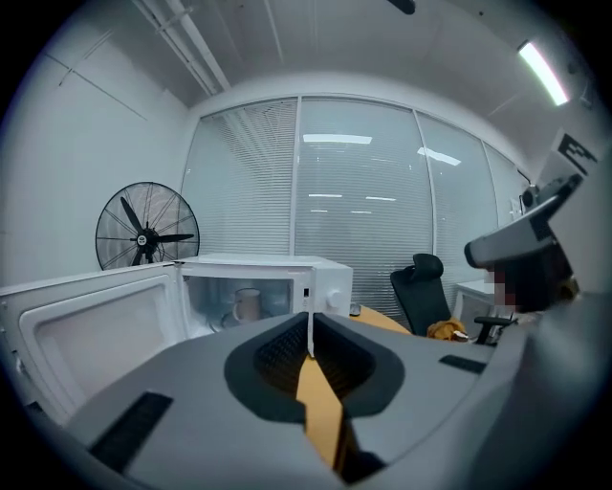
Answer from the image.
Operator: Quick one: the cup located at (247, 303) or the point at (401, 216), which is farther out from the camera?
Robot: The point at (401, 216) is further away.
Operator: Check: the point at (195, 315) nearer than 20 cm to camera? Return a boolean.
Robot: False
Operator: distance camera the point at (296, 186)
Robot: The depth is 97.8 cm.
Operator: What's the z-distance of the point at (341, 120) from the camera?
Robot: Looks like 95.8 cm.
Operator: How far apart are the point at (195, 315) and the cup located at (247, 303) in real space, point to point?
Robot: It's about 16.4 cm.
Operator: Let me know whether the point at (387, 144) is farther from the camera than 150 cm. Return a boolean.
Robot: False
